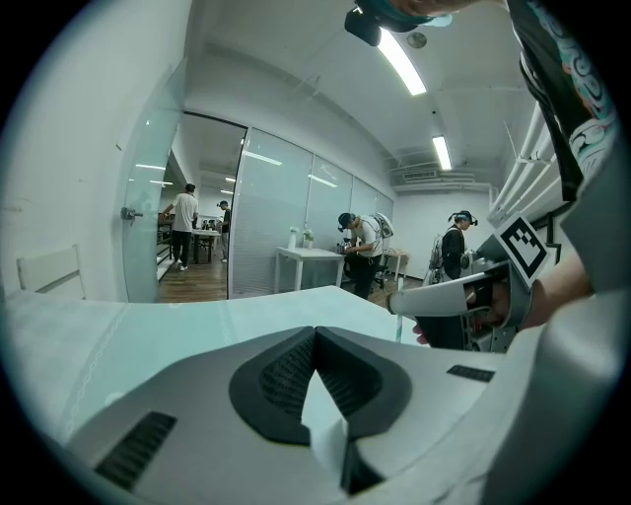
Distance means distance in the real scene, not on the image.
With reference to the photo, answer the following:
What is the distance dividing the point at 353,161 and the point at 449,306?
333.4 centimetres

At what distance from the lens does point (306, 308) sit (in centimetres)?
42.3

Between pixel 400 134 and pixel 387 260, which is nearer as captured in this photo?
pixel 400 134

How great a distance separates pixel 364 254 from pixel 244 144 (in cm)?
214.3

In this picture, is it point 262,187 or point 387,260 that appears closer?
point 262,187

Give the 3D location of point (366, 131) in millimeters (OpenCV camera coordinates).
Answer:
(1139, -2660, 2660)

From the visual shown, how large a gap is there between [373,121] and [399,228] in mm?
3013

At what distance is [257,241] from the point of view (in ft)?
6.07

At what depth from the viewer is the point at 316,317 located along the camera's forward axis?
38.7 cm

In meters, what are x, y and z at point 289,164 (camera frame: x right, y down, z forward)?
(-0.358, -1.252, 1.924)

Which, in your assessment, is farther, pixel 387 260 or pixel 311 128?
pixel 387 260

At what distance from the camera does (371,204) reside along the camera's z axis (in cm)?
331.6

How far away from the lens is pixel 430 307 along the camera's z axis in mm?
120

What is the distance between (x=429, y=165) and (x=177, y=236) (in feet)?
19.18

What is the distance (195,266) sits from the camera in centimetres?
258.0

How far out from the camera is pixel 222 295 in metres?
1.77

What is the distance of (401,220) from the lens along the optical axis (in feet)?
13.42

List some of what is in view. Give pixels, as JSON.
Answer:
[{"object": "pale wrapper scrap", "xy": [327, 425]}, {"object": "straw", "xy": [398, 329]}]
